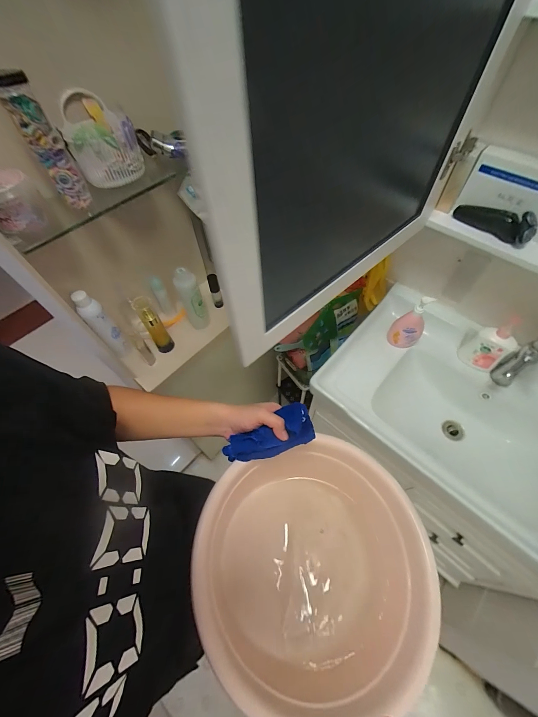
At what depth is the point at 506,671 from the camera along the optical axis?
0.815m

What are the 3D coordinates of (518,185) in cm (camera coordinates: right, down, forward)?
(49.2, -34.1, 56.6)

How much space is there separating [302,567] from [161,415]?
0.367m

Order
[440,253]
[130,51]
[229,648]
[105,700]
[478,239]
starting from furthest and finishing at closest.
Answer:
[440,253] > [478,239] > [130,51] > [229,648] > [105,700]

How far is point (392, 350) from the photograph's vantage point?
899 millimetres

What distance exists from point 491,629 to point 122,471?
4.145 ft

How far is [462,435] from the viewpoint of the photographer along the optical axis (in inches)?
35.04

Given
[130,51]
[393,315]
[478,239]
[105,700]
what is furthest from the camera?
[393,315]

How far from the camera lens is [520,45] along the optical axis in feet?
1.552

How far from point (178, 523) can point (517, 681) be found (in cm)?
105.3

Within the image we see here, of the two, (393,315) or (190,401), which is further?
(393,315)

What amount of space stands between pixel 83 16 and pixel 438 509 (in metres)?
1.256

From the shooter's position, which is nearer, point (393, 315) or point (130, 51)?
point (130, 51)

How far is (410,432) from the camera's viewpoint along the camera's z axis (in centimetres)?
97.4

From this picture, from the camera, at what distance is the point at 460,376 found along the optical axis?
2.910 ft

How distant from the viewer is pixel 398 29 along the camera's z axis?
37.8 cm

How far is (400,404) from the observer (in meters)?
0.992

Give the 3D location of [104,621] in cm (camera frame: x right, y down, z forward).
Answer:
(-15.2, 24.3, 26.5)

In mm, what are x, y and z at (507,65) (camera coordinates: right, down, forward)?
(411, -506, 496)

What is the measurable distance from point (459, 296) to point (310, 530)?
762 millimetres

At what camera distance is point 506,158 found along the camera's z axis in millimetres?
573

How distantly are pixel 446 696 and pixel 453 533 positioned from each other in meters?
0.735

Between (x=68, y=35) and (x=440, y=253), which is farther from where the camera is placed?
(x=440, y=253)
